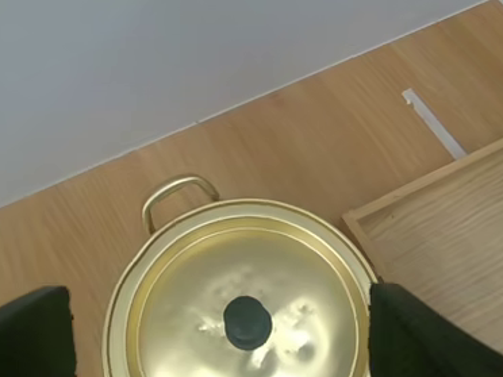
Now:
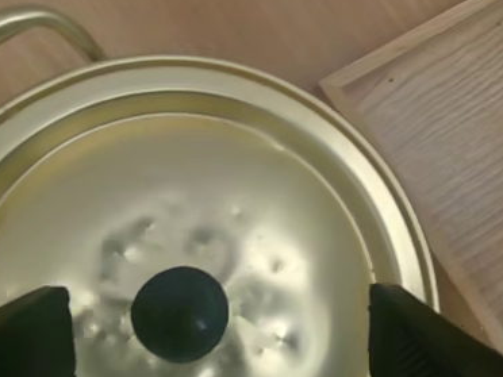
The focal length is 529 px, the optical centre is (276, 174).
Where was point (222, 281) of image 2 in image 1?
[271, 312]
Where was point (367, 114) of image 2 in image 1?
[375, 237]
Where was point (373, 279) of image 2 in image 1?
[356, 323]
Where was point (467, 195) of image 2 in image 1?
[442, 291]
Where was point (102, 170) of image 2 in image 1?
[215, 255]
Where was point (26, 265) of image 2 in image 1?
[175, 298]
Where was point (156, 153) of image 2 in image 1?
[242, 247]
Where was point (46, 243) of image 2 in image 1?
[185, 289]
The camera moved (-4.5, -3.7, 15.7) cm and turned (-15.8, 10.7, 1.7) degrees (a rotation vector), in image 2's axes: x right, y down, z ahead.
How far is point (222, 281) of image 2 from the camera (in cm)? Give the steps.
In image 1: (271, 312)
Lens distortion: small
With the camera's turn undone = (271, 312) rotated by (15.8, -10.7, -1.7) degrees = (174, 165)
Shift in y = 165 - 281 = -116 px
Pixels from centre = 165 - 174 = -9 px
Depth = (focal length * move down - pixels from centre * move ahead) / shift = (529 * (-3.7) - (-9) * 15.7) / (-116) = (-1957.3 - (-141.3)) / (-116) = -1816 / (-116) = 15.7 cm
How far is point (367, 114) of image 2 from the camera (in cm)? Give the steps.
In image 1: (375, 237)
Lens distortion: small
With the camera's turn undone = (375, 237) rotated by (15.8, -10.7, -1.7) degrees = (274, 88)
Shift in x = 274 - 367 = -93 px
Pixels from centre = 274 - 276 = -2 px
Depth = (focal length * move right - pixels from centre * move ahead) / shift = (529 * (-4.5) - (-2) * 15.7) / (-93) = (-2380.5 - (-31.4)) / (-93) = -2349.1 / (-93) = 25.3 cm
